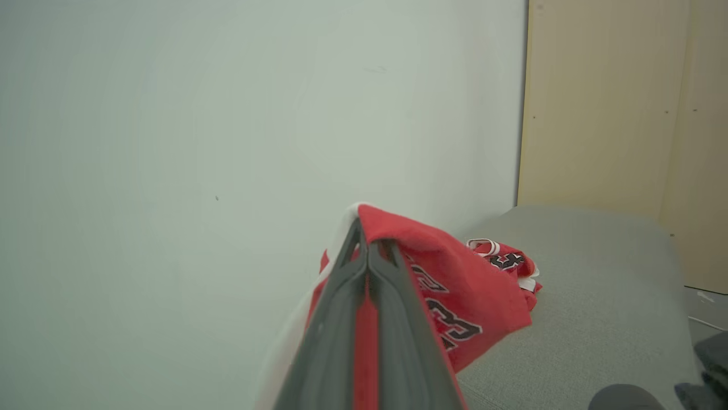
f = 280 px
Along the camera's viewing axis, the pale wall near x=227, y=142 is 46.6 cm out.
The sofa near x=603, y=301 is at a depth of 52.1 cm.
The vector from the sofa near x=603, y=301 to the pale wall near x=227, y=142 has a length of 76.0 cm.
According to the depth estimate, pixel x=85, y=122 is 33.6 cm from the camera.
